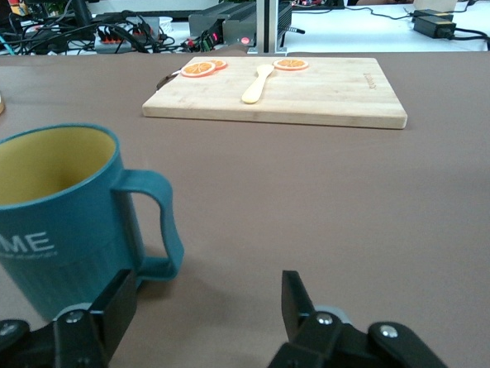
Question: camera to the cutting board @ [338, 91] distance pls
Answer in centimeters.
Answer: 43.5 centimeters

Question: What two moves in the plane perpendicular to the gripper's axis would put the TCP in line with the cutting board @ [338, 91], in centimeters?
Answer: 16.0 centimeters right and 14.9 centimeters up

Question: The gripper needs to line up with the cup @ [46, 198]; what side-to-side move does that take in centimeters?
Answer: 6.9 centimeters left

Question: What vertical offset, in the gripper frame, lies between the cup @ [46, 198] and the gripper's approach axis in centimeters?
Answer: 5.3 centimeters up

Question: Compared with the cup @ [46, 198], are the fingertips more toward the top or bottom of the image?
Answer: bottom

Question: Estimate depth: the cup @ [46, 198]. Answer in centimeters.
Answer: 13.9 centimeters

